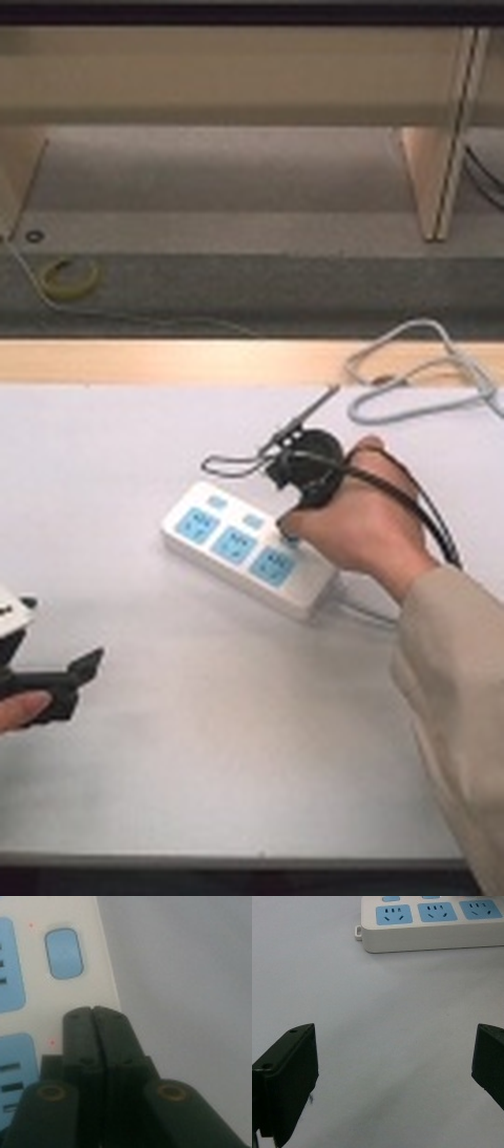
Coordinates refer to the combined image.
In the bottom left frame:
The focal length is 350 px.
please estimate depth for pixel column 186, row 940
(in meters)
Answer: That's 0.160m.
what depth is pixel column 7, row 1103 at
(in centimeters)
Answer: I'd say 10.9cm.
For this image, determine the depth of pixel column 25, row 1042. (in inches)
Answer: 4.5in or so.
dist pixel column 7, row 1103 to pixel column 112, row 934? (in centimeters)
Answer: ~8.5cm
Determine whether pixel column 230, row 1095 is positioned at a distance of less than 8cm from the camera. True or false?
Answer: False.
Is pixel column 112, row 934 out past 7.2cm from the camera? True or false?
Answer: True.
